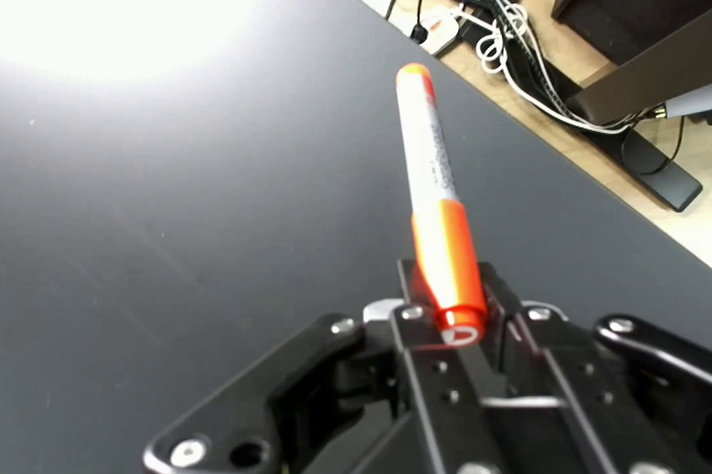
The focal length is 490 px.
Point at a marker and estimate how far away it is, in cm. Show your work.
Pixel: (445, 253)
Opposite edges: (413, 210), (459, 199)
Size in the image = sqrt((459 - 413)**2 + (210 - 199)**2) = 47 px
True size ~ 1.6 cm
Distance = focal length * true size / size in the image = 490 * 1.6 / 47 = 16.7 cm
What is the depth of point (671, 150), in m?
1.063
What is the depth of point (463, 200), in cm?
35.7
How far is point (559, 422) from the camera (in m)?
0.091
